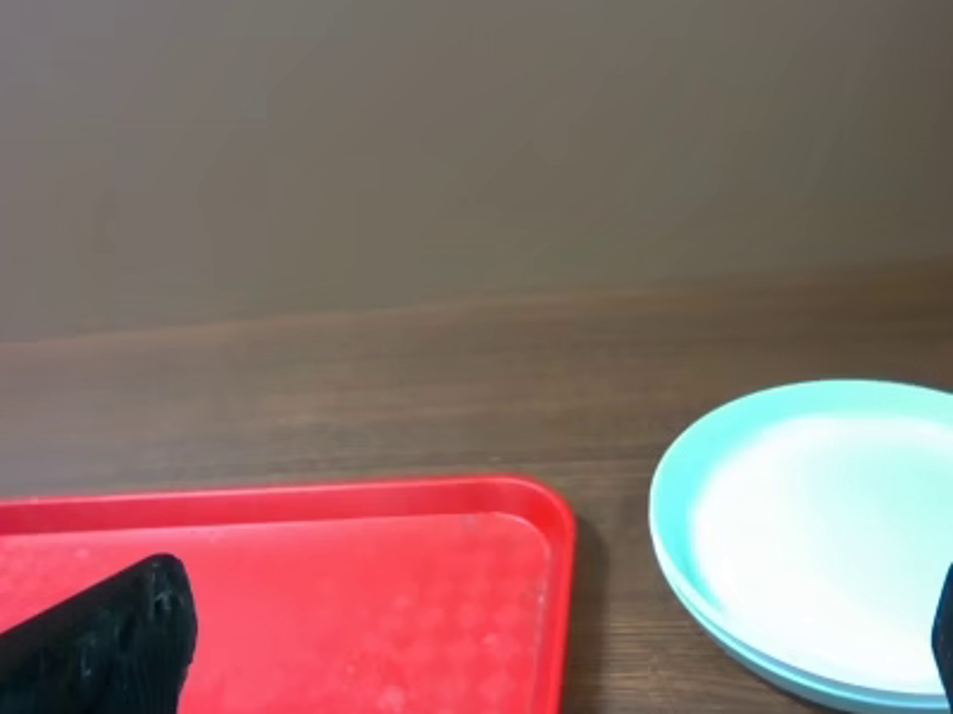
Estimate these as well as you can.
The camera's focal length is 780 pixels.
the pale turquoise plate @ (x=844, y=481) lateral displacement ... Right 12.9 cm.
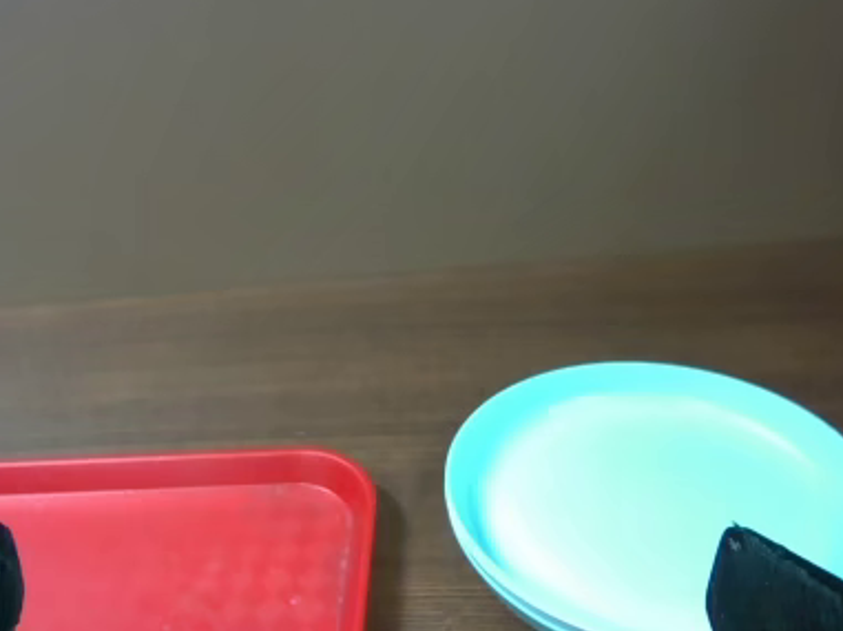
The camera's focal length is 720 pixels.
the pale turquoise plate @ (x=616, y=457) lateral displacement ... Right 12.5 cm.
